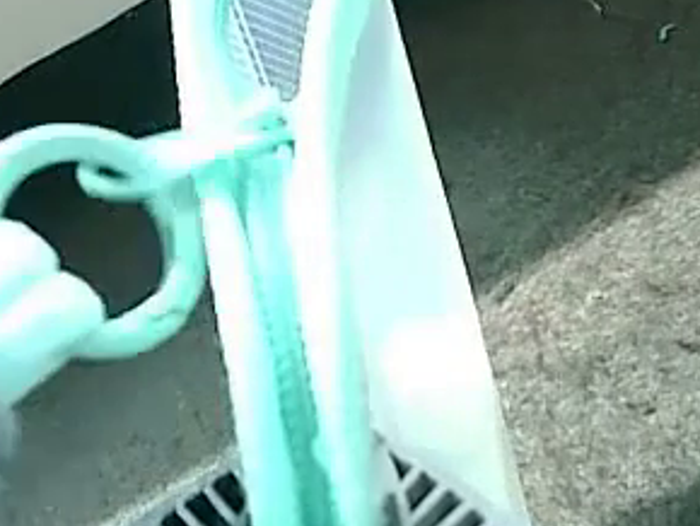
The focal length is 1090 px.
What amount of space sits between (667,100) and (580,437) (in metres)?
0.127

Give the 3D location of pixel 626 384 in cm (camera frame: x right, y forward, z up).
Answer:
(8.2, 31.7, -3.6)

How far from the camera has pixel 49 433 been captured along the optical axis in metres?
0.393

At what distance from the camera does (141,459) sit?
0.371 m

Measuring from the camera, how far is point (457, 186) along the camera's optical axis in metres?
0.379

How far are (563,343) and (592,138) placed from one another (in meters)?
0.080

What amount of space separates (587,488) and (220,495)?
0.202 meters

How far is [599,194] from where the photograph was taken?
0.357 metres

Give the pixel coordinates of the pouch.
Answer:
(360,242)

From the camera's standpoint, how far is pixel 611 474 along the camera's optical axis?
0.998ft

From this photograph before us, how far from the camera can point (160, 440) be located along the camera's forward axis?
1.223 ft

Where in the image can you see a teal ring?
(83, 232)

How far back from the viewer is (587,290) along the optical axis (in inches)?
13.34

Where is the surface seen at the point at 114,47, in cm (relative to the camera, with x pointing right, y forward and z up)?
(-10.9, 51.8, 10.0)

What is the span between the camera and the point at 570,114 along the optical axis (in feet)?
1.246
